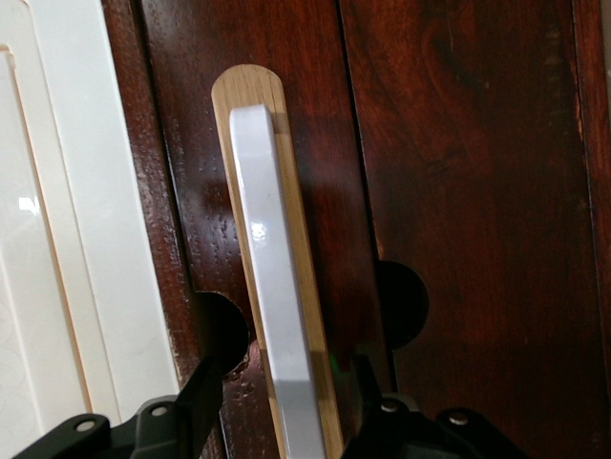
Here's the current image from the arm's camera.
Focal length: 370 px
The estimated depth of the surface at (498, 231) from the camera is 0.16 m.
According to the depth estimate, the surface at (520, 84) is 0.15 m from the camera.
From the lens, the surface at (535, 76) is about 0.15 m away.
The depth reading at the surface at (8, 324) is 0.16 m.
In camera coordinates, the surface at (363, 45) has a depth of 0.15 m.
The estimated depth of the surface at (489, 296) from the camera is 0.16 m.
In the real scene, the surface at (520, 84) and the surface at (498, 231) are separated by 0.06 m, point to point.
